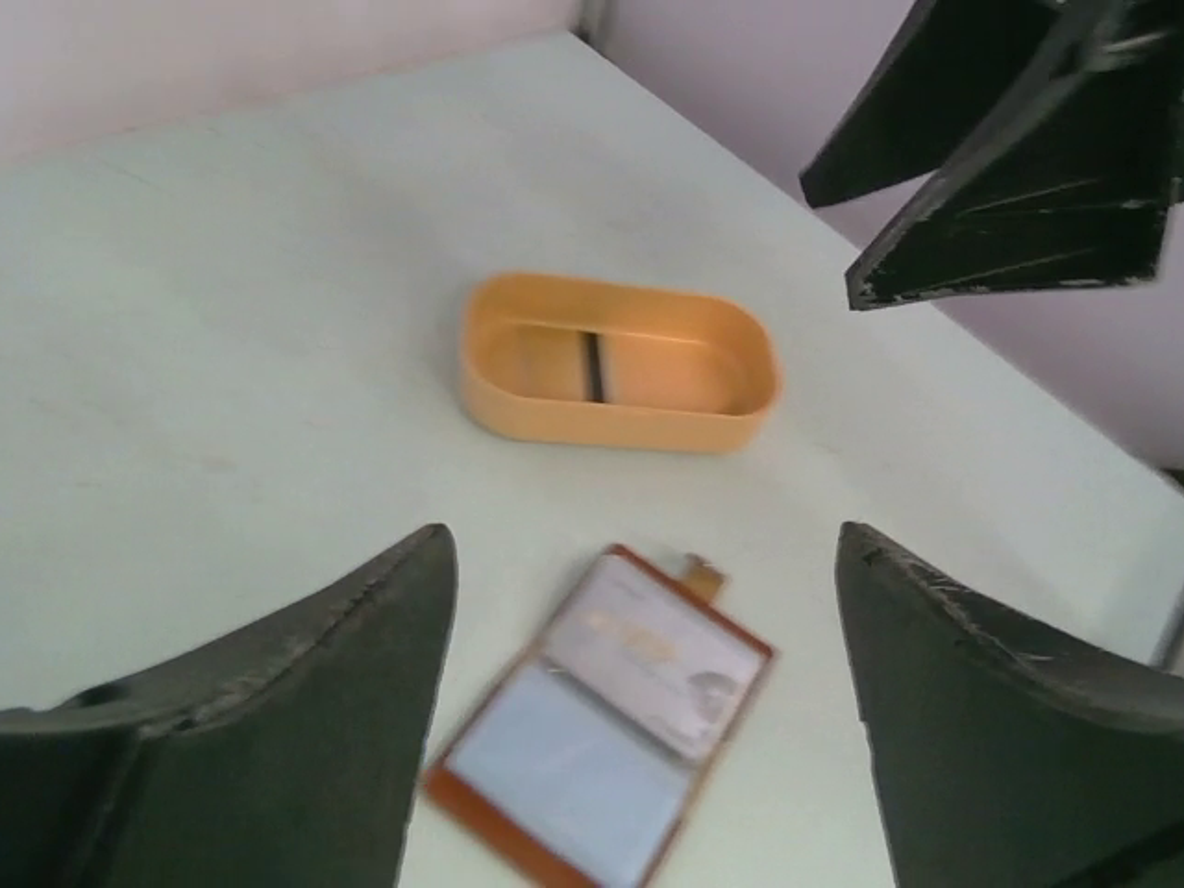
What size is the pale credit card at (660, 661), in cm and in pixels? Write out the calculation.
True size ≈ 9.4 cm
Opposite edges: (572, 600), (734, 713)
Apparent size = √((734 − 572)² + (713 − 600)²) = 198 px
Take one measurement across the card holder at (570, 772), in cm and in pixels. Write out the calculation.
True size ≈ 10.2 cm
Opposite edges: (524, 650), (701, 785)
Apparent size = √((701 − 524)² + (785 − 650)²) = 223 px
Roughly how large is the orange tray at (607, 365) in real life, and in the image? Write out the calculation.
True size ≈ 19.1 cm
Opposite edges: (463, 351), (778, 377)
Apparent size = √((778 − 463)² + (377 − 351)²) = 316 px
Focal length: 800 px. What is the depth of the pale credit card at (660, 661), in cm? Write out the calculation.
Distance = focal length × true size ÷ apparent size = 800 × 9.4 ÷ 198 = 38.0 cm
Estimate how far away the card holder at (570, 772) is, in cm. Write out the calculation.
Distance = focal length × true size ÷ apparent size = 800 × 10.2 ÷ 223 = 36.6 cm
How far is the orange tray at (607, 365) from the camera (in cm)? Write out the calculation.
Distance = focal length × true size ÷ apparent size = 800 × 19.1 ÷ 316 = 48.4 cm
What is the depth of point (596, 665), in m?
0.376
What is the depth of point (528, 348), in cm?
49.7
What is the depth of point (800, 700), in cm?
40.7
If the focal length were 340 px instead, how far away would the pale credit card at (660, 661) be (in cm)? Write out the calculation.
Distance = focal length × true size ÷ apparent size = 340 × 9.4 ÷ 198 = 16.1 cm
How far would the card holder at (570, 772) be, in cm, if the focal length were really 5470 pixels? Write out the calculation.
Distance = focal length × true size ÷ apparent size = 5470 × 10.2 ÷ 223 = 250.2 cm
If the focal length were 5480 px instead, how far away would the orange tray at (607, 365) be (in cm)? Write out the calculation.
Distance = focal length × true size ÷ apparent size = 5480 × 19.1 ÷ 316 = 331.2 cm
